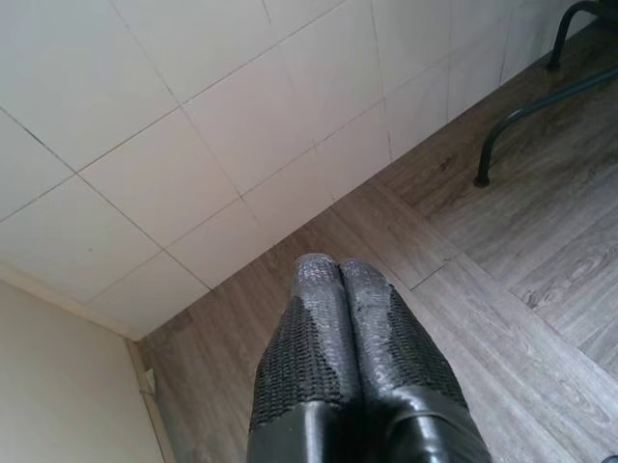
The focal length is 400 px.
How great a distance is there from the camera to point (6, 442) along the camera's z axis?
458mm

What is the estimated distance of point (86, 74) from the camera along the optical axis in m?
0.529

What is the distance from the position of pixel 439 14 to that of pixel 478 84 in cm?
30.2

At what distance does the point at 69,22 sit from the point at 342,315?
587mm

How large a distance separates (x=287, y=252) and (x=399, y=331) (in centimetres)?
93.6

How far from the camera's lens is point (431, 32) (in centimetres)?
82.2

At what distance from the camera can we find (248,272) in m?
0.989

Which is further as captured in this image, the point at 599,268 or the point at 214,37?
the point at 599,268

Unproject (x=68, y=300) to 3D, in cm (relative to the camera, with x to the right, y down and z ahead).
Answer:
(-47.9, 13.4, 76.1)

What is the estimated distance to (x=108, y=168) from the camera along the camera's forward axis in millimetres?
631

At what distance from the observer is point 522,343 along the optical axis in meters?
0.728

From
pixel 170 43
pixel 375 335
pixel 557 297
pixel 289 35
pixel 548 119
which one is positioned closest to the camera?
pixel 375 335

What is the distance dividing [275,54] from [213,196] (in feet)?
0.976

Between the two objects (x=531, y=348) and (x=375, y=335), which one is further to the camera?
(x=531, y=348)

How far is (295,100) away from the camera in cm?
74.9

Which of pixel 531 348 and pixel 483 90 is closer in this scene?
pixel 531 348

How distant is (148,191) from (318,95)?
370mm

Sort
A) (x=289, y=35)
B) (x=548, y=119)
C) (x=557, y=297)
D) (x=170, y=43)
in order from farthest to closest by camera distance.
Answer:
(x=548, y=119) > (x=557, y=297) > (x=289, y=35) > (x=170, y=43)

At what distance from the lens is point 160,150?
2.171ft

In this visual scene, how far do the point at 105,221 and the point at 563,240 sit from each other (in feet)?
2.953

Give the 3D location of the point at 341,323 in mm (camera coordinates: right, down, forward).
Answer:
(4, 15, 62)

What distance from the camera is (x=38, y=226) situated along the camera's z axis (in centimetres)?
63.0

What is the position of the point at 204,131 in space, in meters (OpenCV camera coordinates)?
(-0.191, -0.175, 0.685)
